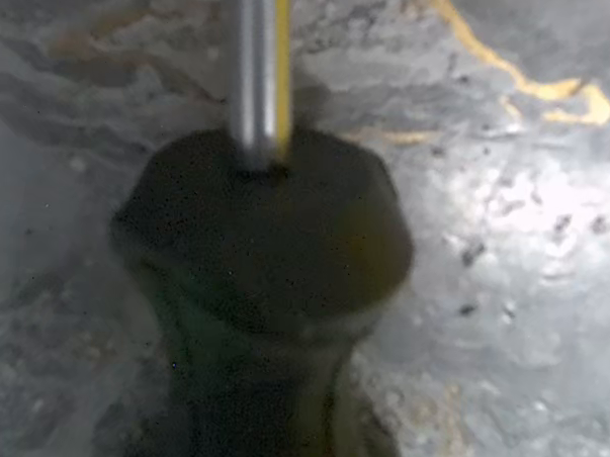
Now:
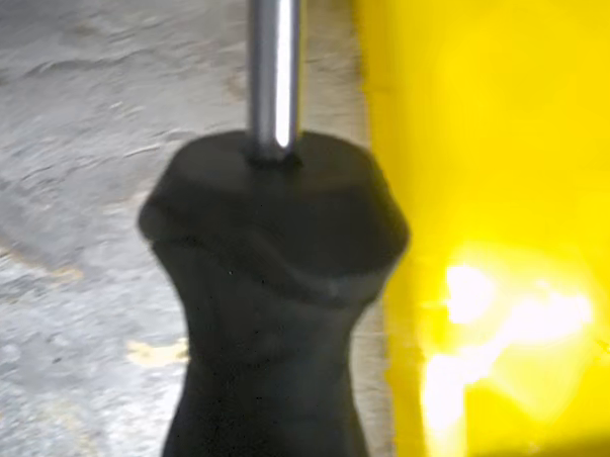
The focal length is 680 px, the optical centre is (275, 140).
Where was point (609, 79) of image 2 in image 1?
out of view
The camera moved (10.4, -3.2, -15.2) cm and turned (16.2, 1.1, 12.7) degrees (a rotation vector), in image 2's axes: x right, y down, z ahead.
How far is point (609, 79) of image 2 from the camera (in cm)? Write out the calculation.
Same point in image 1: out of view, so can't triangulate
Depth by eye ≈ 23.8 cm
